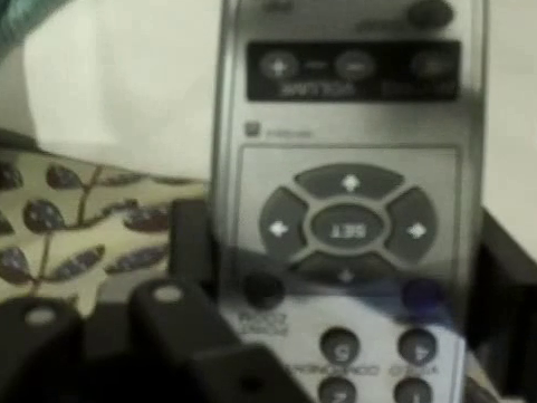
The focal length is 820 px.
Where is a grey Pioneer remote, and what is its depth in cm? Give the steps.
Location: (348, 144)
Opposite edges: (217, 90), (482, 97)
Apparent span = √((482 - 217)² + (97 - 90)²) = 265 px
True span ≈ 4.2 cm
Depth = focal length × true span / apparent span = 820 × 4.2 / 265 = 13.0 cm
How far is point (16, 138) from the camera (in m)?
0.305
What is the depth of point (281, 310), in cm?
14.3
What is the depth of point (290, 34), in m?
0.131
